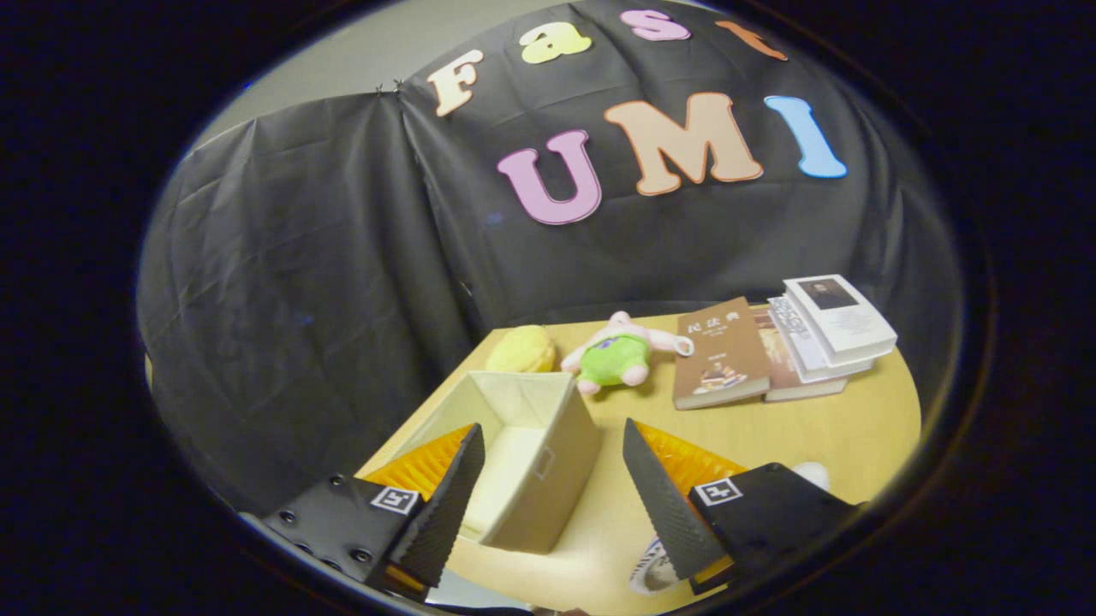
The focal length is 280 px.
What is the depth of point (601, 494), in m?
0.32
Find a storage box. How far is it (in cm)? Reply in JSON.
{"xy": [542, 439], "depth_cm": 25.9}
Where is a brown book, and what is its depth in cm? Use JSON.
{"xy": [721, 377], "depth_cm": 38.1}
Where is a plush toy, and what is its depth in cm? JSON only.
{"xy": [523, 353], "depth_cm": 59.2}
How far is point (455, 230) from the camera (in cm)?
93.5
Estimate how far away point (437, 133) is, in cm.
77.6
